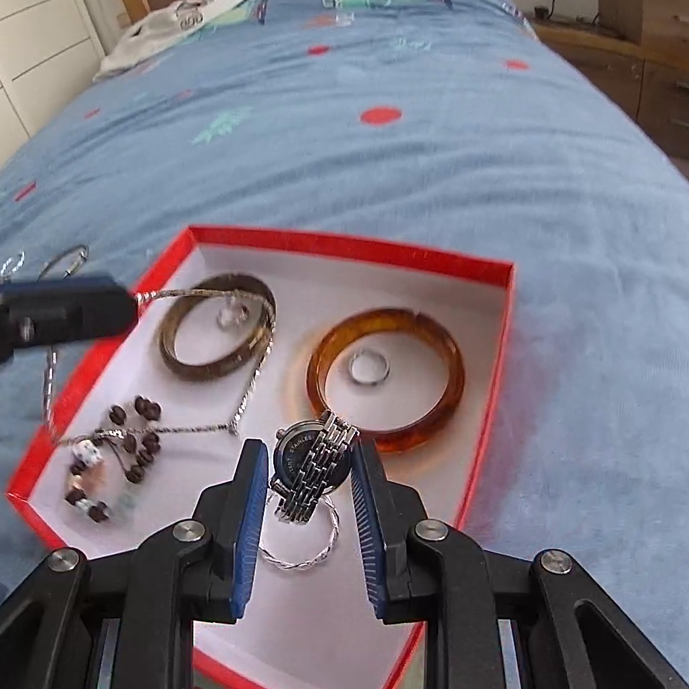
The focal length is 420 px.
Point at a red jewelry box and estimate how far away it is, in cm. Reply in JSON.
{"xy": [308, 653], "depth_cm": 13.3}
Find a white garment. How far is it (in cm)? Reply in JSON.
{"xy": [162, 29], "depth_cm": 107.0}
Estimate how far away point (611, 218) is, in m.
0.22
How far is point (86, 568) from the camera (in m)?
0.06
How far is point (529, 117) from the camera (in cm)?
33.5
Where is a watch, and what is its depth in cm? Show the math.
Location: (312, 464)
Endpoints: (298, 522), (322, 413)
Size in pixels = √((322 - 298)² + (522 - 413)²) = 112 px
Actual size ≈ 3.3 cm
Distance = focal length · actual size / size in pixels = 420 · 3.3 / 112 = 12.4 cm
